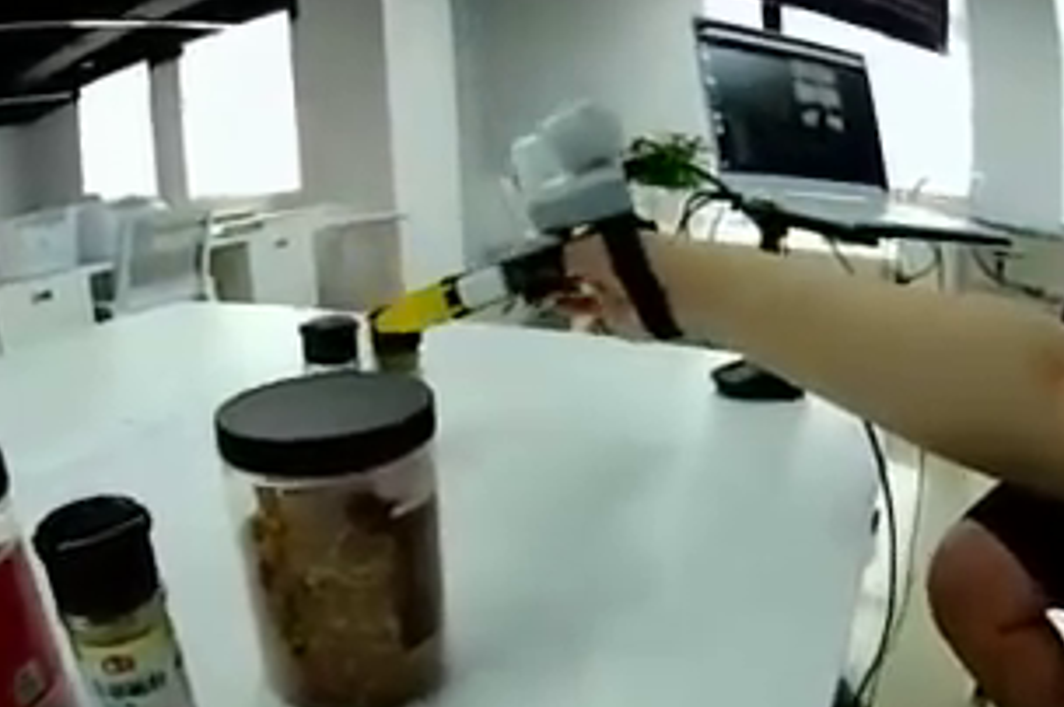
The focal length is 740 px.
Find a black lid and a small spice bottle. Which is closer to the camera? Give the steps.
Black lid: pixel (316, 425), depth ~ 25.6 cm
Small spice bottle: pixel (99, 558), depth ~ 21.2 cm
Compare the depths: 21.2 < 25.6
Answer: small spice bottle
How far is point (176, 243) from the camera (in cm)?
272.8
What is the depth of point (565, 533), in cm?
42.6
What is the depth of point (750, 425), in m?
0.57
